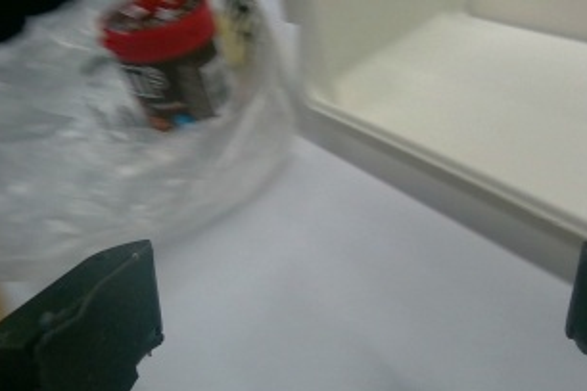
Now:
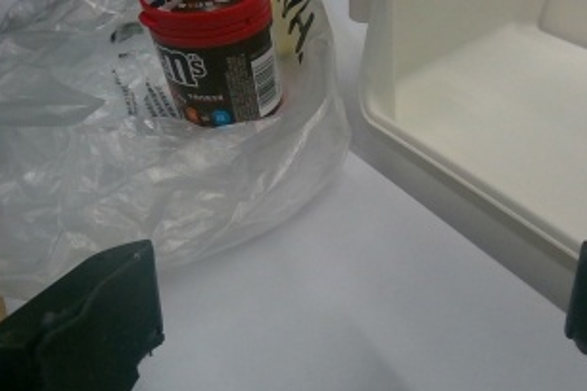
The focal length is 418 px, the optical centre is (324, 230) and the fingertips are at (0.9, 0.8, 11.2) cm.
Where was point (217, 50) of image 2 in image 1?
[170, 62]
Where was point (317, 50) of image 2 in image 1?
[259, 52]
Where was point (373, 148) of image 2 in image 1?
[318, 130]
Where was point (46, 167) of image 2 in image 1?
[28, 177]
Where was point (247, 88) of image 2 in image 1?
[199, 92]
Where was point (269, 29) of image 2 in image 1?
[214, 39]
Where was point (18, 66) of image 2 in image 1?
out of view
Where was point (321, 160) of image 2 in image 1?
[267, 141]
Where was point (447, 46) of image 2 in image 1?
[384, 38]
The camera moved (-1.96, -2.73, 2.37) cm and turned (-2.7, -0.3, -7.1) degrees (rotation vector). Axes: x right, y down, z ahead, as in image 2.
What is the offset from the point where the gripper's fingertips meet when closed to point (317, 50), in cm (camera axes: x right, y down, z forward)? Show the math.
Same point in image 1: (259, 52)
Lens distortion: small
Without the rotation = (259, 52) rotated by (2.7, 0.3, 7.1) degrees = (284, 22)
Shift in x = 284 − 317 = -33 px
Pixels from centre = 284 − 324 = -40 px
Depth = (focal length × move right − pixels from centre × move ahead) ÷ shift = (418 × (-1.96) − (-40) × 2.37) ÷ (-33) = (-819.28 − (-94.8)) ÷ (-33) = -724.48 ÷ (-33) = 22.0 cm
Right of the camera = (x − centre x) × depth ÷ focal length = (317 − 324) × 22.0 ÷ 418 = -0.4 cm
Down from the camera = (y − centre y) × depth ÷ focal length = (50 − 230) × 22.0 ÷ 418 = -9.5 cm
Offset = (right, down, depth) − fingertips = (-0.4, -9.5, 22.0) − (0.9, 0.8, 11.2) = (-1.3, -10.3, 10.8) cm
Between the fingers? no
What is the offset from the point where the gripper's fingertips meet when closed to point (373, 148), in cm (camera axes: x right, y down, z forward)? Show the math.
Same point in image 1: (318, 130)
Lens distortion: small
Without the rotation = (318, 130) rotated by (2.7, 0.3, 7.1) degrees = (334, 109)
Shift in x = 334 − 373 = -39 px
Pixels from centre = 334 − 324 = 10 px
Depth = (focal length × move right − pixels from centre × move ahead) ÷ shift = (418 × (-1.96) − 10 × 2.37) ÷ (-39) = (-819.28 − 23.7) ÷ (-39) = -842.98 ÷ (-39) = 21.6 cm
Right of the camera = (x − centre x) × depth ÷ focal length = (373 − 324) × 21.6 ÷ 418 = 2.5 cm
Down from the camera = (y − centre y) × depth ÷ focal length = (148 − 230) × 21.6 ÷ 418 = -4.2 cm
Offset = (right, down, depth) − fingertips = (2.5, -4.2, 21.6) − (0.9, 0.8, 11.2) = (1.6, -5.0, 10.4) cm
Between the fingers? no
